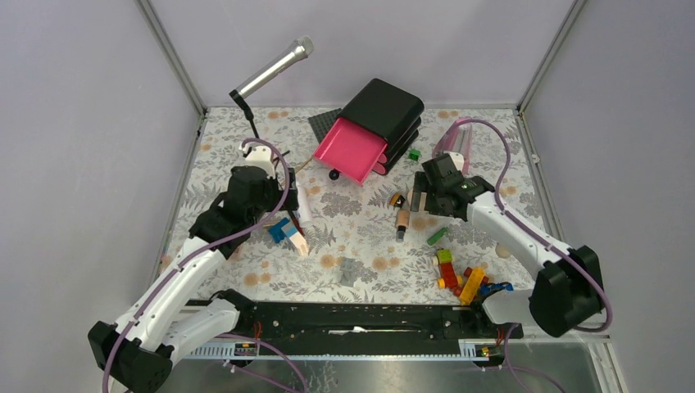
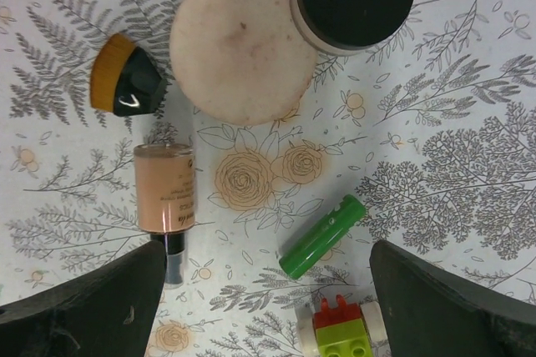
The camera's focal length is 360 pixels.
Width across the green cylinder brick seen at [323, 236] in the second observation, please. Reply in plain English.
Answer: The estimated width of the green cylinder brick seen at [323, 236] in the second observation is 0.019 meters.
